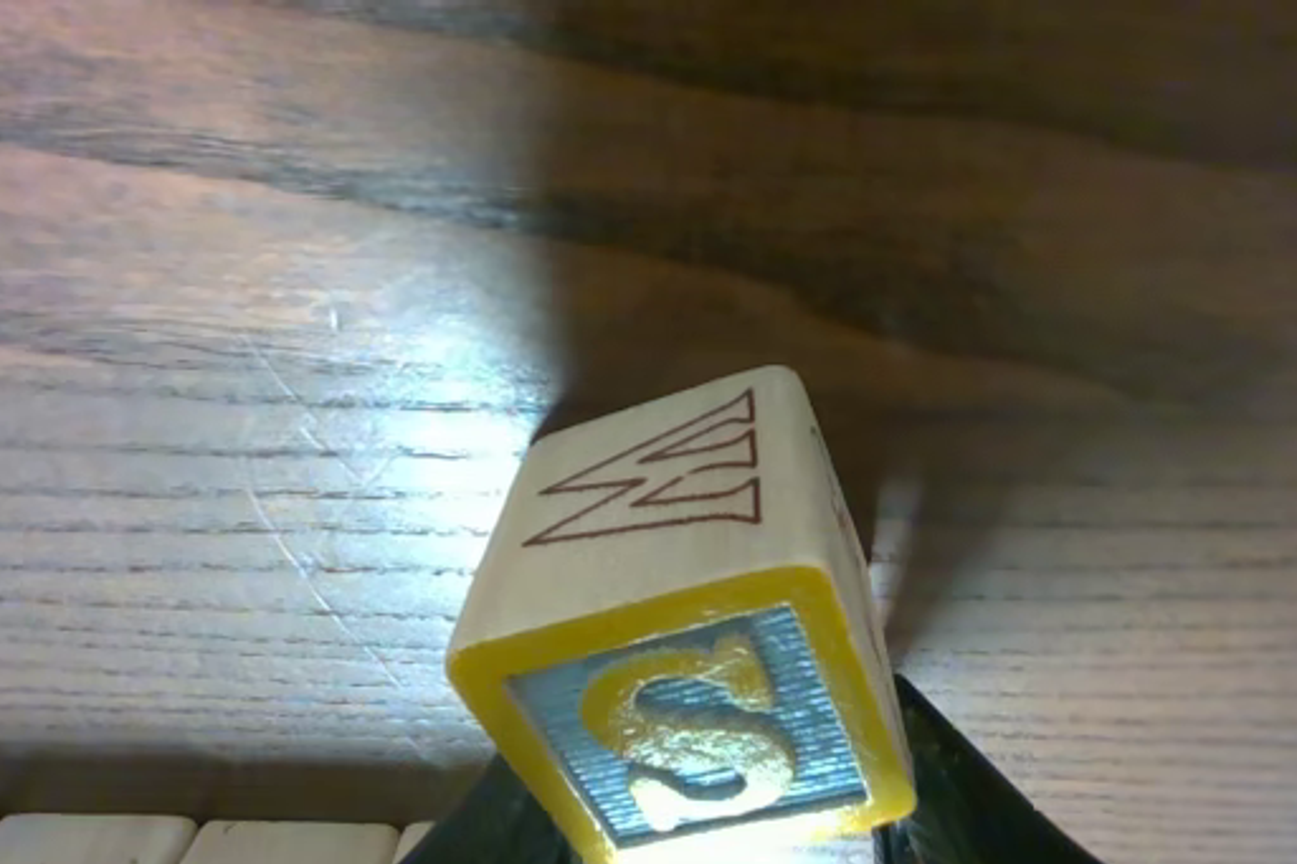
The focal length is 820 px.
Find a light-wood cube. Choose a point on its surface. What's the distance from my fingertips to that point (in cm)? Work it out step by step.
Where the fingertips would meet: at (699, 754), depth ≈ 9.5 cm
Light-wood cube: at (672, 667), depth ≈ 6.2 cm
Forward = object depth - fingertip depth = 6.2 - 9.5 = -3.3 cm
Right of the fingertips ≈ -0.2 cm
Down from the fingertips ≈ -1.9 cm
Distance = sqrt(forward^2 + right^2 + down^2) = sqrt((-3.3)^2 + (-0.2)^2 + (-1.9)^2) = 3.8 cm
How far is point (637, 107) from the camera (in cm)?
6.8
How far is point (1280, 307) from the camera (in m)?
0.075
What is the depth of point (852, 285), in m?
0.075
